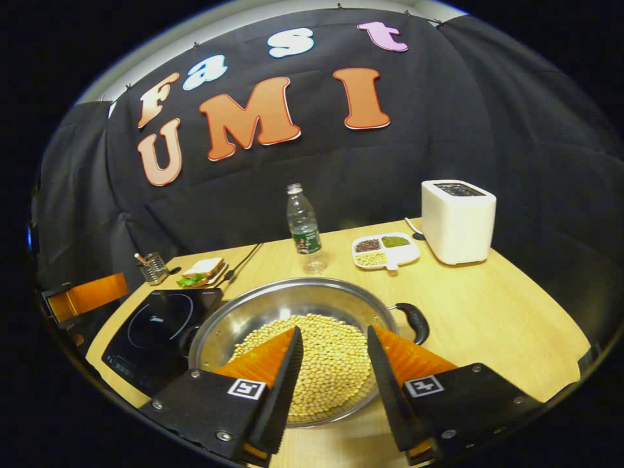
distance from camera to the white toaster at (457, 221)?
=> 308 mm
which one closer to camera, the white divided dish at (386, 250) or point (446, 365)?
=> point (446, 365)
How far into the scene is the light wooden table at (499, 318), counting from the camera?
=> 189 mm
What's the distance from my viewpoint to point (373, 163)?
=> 651 mm
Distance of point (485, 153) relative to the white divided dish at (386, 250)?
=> 673 mm
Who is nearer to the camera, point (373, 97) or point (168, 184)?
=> point (373, 97)
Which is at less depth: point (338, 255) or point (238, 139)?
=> point (338, 255)
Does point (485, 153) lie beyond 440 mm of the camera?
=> yes
